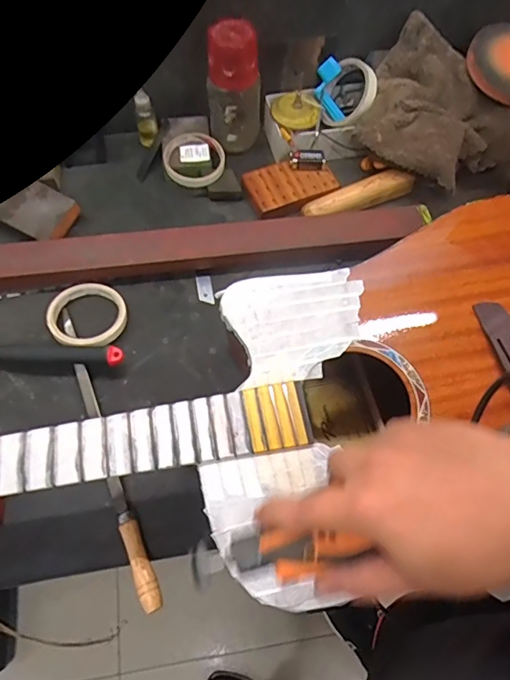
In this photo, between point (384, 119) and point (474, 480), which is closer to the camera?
point (474, 480)

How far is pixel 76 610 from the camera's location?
1.09m

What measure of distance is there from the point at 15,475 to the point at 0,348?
19.4 centimetres

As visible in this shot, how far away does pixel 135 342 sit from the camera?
0.57 meters

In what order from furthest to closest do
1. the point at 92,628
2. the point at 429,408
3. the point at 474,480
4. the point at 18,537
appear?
the point at 92,628, the point at 18,537, the point at 429,408, the point at 474,480

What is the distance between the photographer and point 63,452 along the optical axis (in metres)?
0.40

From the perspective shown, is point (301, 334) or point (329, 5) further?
point (329, 5)

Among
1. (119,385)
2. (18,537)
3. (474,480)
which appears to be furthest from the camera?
(119,385)

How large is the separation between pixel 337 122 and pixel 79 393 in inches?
19.97

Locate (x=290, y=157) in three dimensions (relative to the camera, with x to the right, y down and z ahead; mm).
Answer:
(50, -258, 659)

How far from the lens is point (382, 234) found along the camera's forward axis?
24.35 inches

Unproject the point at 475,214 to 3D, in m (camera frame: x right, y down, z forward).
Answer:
(0.240, -0.137, 0.508)

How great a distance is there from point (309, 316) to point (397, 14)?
1.520 feet

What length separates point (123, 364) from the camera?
1.816 feet

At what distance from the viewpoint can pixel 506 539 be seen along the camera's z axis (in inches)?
8.74

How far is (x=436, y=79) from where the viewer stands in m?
0.62

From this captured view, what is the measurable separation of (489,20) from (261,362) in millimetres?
589

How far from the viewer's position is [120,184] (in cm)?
67.3

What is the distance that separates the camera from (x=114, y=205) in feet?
2.15

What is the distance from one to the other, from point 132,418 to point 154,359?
0.16 metres

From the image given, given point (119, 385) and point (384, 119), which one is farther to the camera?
point (384, 119)

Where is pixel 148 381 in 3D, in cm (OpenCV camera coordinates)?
(-12.4, 4.8, 54.9)

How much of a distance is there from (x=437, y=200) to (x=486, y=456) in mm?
536
